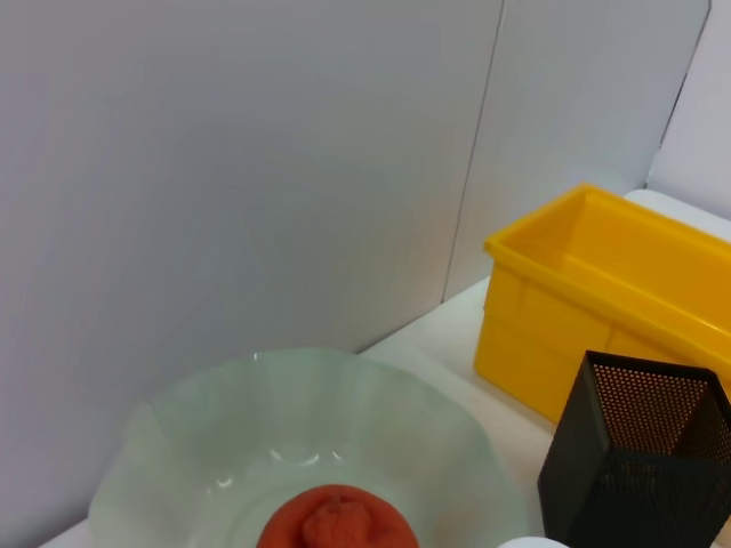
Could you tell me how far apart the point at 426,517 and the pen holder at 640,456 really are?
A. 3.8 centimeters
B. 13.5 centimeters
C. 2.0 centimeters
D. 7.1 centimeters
B

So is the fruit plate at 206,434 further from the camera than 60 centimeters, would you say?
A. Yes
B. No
B

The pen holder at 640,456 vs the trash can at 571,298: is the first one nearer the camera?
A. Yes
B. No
A

